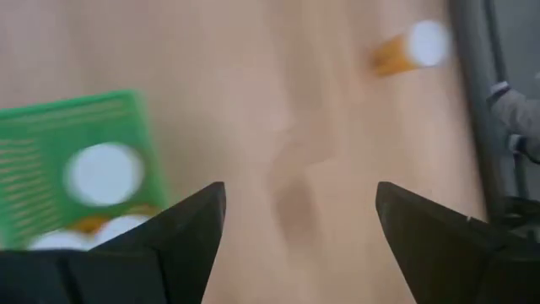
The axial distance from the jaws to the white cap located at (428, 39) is 19.6 centimeters.
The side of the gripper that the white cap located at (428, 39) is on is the right.
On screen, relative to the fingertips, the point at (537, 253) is lower.
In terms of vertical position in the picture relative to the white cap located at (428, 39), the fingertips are further down.
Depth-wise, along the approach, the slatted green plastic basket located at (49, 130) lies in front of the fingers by 13.6 centimeters.
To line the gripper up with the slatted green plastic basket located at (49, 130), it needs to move 20.7 centimeters left.
